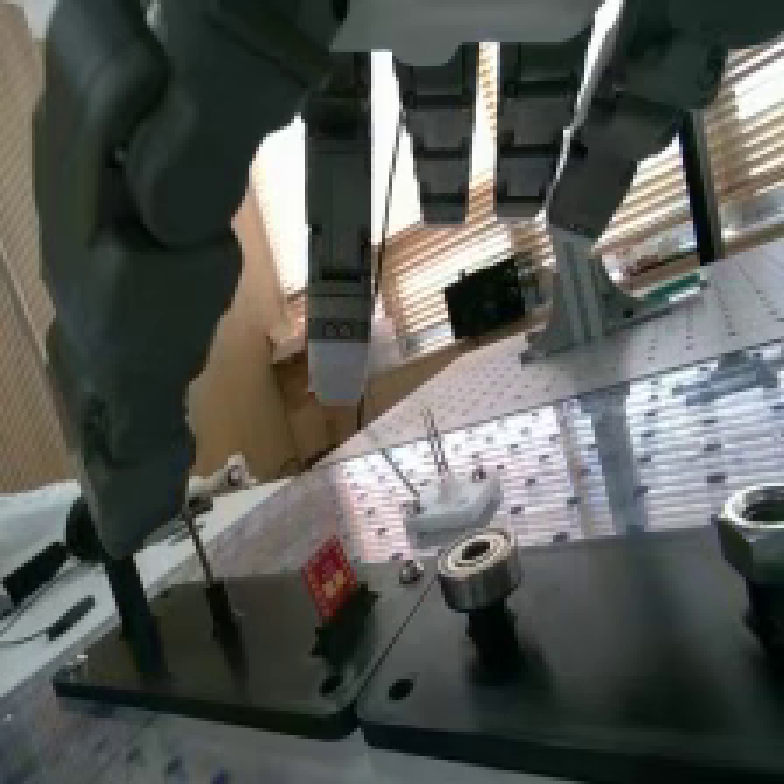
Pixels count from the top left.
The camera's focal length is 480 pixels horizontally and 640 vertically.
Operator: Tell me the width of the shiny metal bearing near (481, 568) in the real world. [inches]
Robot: 0.8
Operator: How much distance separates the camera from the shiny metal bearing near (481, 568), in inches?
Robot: 5.0
